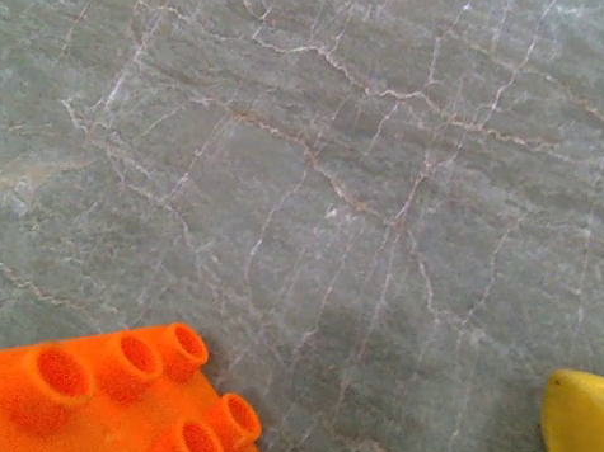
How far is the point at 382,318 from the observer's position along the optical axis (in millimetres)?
101

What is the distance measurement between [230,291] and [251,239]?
12mm

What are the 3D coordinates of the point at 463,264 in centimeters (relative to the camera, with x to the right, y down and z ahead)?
(3.4, 0.8, 10.2)

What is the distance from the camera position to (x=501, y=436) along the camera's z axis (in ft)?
0.306

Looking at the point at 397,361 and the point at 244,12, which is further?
the point at 244,12

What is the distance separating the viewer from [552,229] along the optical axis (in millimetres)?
103

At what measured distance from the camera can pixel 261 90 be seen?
0.382ft

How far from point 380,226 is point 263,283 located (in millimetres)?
27

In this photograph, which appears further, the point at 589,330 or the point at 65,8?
the point at 65,8

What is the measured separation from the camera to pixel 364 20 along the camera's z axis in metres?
0.120

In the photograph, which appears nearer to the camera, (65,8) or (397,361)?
(397,361)

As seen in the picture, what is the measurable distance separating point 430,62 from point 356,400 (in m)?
0.078

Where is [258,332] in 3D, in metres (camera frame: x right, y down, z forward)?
(-0.009, 0.021, 0.102)

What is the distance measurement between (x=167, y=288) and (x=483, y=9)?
0.100 m

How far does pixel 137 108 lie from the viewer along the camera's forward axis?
118 millimetres

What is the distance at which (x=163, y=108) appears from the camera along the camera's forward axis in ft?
0.385

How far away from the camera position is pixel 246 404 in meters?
0.091

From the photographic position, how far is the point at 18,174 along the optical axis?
0.379 ft

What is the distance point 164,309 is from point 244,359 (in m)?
0.020

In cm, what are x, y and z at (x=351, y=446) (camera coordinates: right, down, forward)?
(0.9, 4.2, 9.5)
